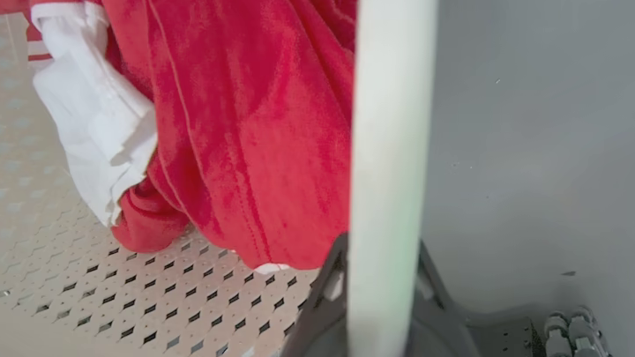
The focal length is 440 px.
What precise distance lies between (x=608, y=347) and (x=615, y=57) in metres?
0.32

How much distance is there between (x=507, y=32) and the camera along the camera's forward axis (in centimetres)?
38.5

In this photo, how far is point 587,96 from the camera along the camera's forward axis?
0.37 meters

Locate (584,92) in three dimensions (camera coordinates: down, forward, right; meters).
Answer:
(-0.078, 0.373, 0.239)

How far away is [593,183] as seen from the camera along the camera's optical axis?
39.2 cm

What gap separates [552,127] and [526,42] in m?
0.08

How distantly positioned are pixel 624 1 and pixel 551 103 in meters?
0.10

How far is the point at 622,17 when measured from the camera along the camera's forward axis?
346 millimetres

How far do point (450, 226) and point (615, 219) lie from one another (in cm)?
16.3

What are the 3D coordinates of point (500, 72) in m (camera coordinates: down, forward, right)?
(-0.099, 0.397, 0.169)

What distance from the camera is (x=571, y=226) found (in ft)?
1.36

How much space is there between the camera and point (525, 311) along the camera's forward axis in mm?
464

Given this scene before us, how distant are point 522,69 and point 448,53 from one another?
0.07m

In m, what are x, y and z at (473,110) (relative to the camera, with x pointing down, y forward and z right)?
(-0.067, 0.417, 0.151)

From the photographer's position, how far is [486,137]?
41.9 centimetres

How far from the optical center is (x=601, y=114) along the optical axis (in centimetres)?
37.2

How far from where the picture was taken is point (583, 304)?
435mm
